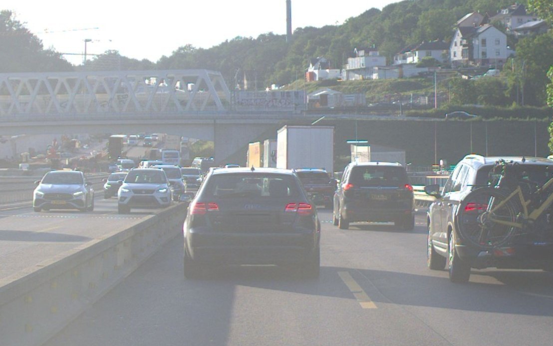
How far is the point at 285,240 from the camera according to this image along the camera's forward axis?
20.2m

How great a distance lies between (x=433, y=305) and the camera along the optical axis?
1787 cm

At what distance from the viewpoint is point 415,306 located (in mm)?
17743

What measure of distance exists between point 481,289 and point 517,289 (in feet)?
1.47

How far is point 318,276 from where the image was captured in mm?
20773

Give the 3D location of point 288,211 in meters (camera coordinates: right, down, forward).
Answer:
(0.14, 0.46, 20.25)

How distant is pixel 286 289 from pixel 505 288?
2664 mm

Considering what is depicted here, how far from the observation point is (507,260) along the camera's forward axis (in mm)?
19873

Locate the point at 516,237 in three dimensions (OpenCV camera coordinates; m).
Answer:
(2.78, 0.74, 19.78)

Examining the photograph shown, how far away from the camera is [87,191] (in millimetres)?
58664

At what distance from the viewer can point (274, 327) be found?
15388mm

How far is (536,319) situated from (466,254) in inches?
182

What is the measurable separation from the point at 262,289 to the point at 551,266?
3370 mm

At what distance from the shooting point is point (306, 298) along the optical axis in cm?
1879

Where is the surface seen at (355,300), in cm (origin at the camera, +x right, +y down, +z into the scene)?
(86, 137, 1852)

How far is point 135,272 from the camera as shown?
20366 millimetres
